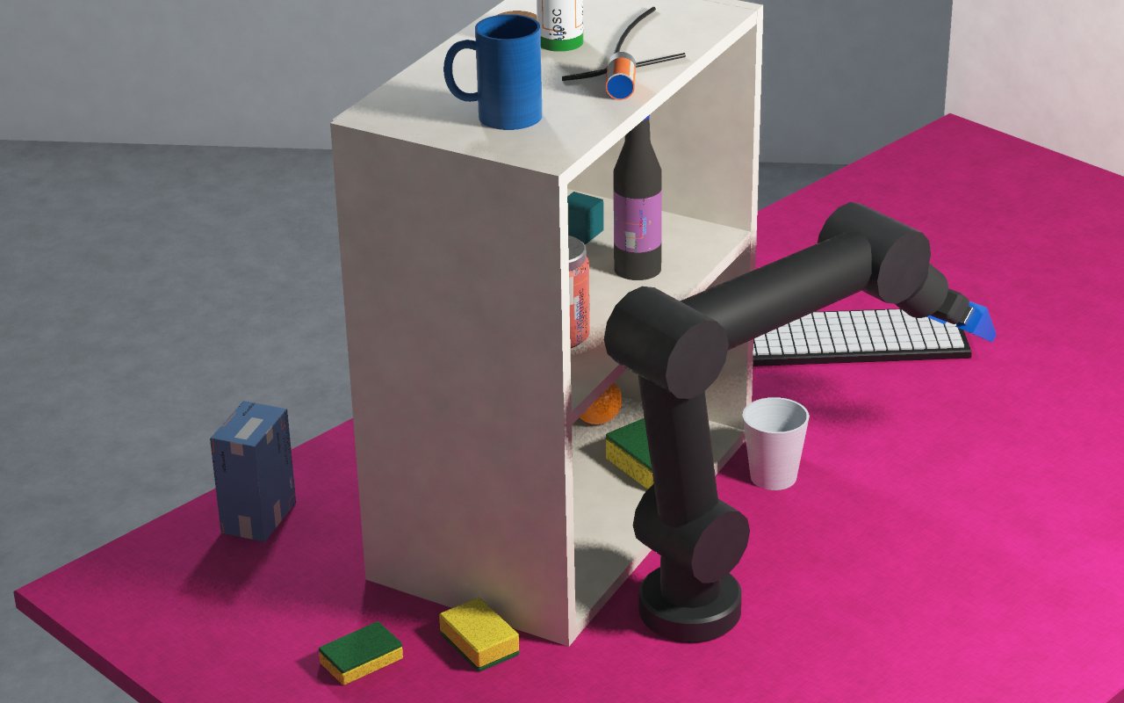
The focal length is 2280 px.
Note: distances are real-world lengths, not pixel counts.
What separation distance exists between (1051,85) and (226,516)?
65.90 inches

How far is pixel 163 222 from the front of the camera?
5.549m

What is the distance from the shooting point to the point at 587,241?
295.1 centimetres

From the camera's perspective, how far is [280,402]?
4.841 metres

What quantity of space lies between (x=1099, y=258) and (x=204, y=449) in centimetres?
196.8

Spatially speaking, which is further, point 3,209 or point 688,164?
point 3,209

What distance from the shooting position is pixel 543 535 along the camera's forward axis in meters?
2.696

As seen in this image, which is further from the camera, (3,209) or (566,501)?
(3,209)

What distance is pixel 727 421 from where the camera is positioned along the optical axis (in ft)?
10.302

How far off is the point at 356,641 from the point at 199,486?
1.900m

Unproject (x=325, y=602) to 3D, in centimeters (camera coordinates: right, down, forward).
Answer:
(-29.5, 31.3, 284.7)

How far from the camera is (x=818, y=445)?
3.130 meters

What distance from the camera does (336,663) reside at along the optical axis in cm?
270.6

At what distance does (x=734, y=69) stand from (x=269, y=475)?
789 mm

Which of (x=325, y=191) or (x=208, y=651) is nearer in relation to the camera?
(x=208, y=651)

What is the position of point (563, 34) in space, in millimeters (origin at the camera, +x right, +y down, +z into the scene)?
(2, -375, 2705)

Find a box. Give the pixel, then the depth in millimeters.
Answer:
(253, 470), 2903 millimeters

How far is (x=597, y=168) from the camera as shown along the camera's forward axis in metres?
3.046
